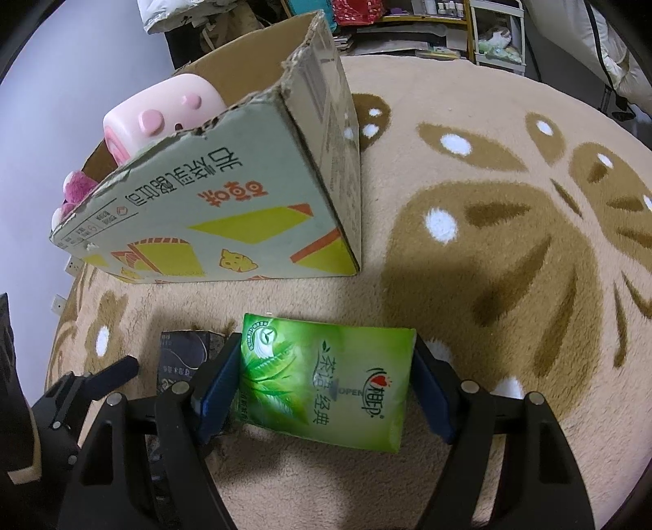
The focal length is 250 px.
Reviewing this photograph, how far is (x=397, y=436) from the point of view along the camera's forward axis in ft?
0.262

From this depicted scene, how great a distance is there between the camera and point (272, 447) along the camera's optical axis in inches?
4.38

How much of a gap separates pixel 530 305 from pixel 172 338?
0.688ft

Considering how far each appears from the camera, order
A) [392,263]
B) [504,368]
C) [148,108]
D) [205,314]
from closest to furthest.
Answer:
[148,108]
[504,368]
[392,263]
[205,314]

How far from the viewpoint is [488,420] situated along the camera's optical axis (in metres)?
0.054

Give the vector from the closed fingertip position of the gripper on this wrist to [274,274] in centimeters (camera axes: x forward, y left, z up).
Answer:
(1.6, 3.1, 3.4)

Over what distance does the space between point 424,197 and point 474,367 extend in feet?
0.343

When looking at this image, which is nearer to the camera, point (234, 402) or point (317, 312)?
point (234, 402)

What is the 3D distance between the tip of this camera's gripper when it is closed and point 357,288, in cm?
3.2

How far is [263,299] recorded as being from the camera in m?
0.151

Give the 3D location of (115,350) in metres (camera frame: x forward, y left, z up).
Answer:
(0.174, 0.206, -0.079)

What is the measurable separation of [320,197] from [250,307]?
97 mm

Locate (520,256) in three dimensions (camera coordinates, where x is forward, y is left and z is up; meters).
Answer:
(0.113, -0.112, 0.008)

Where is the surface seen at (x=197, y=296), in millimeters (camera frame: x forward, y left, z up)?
(169, 95, -20)

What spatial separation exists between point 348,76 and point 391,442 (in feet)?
1.244

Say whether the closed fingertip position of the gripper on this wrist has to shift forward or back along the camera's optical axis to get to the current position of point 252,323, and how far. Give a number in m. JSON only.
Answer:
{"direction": "back", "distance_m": 0.024}

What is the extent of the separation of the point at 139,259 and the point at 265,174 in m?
0.127

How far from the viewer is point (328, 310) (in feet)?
0.447

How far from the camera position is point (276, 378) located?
0.094 metres

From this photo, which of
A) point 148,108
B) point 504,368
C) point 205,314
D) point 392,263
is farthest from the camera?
point 205,314

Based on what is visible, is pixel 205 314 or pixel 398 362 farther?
pixel 205 314

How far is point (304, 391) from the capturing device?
9.1 centimetres

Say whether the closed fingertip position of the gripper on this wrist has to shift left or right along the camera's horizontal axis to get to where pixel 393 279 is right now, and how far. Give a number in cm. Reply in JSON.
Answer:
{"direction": "right", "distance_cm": 3.6}

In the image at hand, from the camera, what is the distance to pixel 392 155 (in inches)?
6.67

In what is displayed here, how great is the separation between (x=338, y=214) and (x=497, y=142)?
0.563 ft

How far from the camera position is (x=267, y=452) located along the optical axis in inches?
4.34
